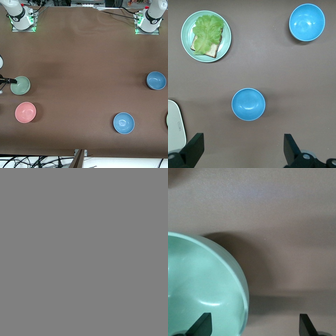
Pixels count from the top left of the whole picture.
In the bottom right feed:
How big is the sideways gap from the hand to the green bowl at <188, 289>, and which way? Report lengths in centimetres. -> 9.5 centimetres to the left.
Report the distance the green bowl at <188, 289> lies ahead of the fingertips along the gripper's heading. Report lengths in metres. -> 0.042 metres.
